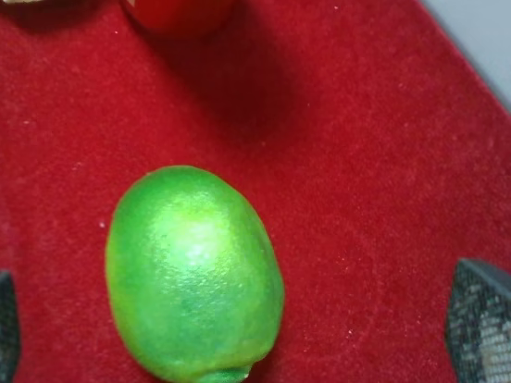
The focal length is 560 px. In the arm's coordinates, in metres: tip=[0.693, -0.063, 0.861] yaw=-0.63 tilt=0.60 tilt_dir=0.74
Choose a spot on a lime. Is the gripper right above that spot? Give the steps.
Lime: pixel (193, 273)
Spot straight below the gripper: (189, 291)
Offset right in the picture: about 0.001 m
Offset up in the picture: about 0.006 m
Picture right, in the arm's axes = (cos(yaw), sin(yaw)) = (cos(-0.63), sin(-0.63)) = (0.808, -0.589)
Picture up, in the arm's axes = (-sin(yaw), cos(yaw)) = (0.589, 0.808)
Move = offset right * picture right + offset up * picture up = 0.001 * (0.808, -0.589) + 0.006 * (0.589, 0.808) = (0.004, 0.004) m
Goal = tip + move = (0.693, -0.063) + (0.004, 0.004) = (0.697, -0.059) m
Length of the move = sqrt(0.004^2 + 0.004^2) = 0.006 m
Lined up (within 0.02 m)? 0.006 < 0.02, so yes
